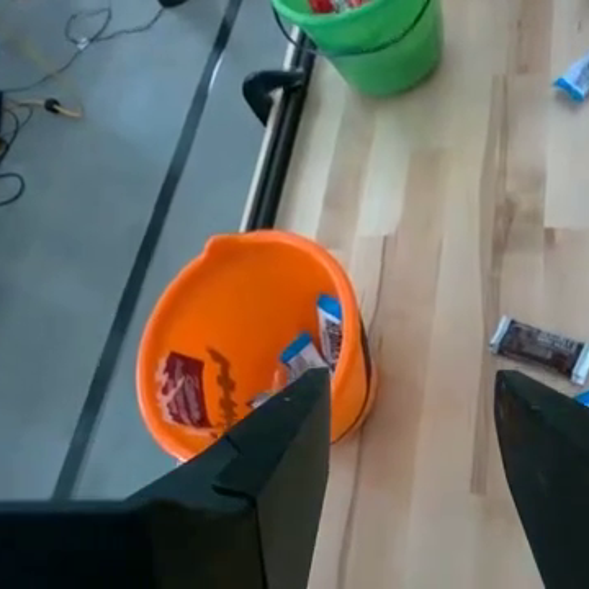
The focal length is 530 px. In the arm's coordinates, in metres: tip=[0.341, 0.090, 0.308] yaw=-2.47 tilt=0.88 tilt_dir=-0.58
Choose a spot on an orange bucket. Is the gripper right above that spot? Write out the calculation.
Orange bucket: at (249, 350)
Spot straight below the gripper: (540, 519)
Gap right in the picture ≈ -0.219 m
Gap up in the picture ≈ 0.139 m
Picture right, in the arm's axes = (cos(yaw), sin(yaw)) = (cos(-2.47), sin(-2.47)) = (-0.783, -0.622)
Picture up, in the arm's axes = (-sin(yaw), cos(yaw)) = (0.622, -0.783)
Move = gap right · picture right + gap up · picture up = -0.219 · (-0.783, -0.622) + 0.139 · (0.622, -0.783) = (0.258, 0.027) m
New position = tip + move = (0.341, 0.090) + (0.258, 0.027) = (0.599, 0.117) m
Length of the move = √(0.258² + 0.027²) = 0.259 m
Lined up (within 0.02 m)? 0.259 ≥ 0.02, so no
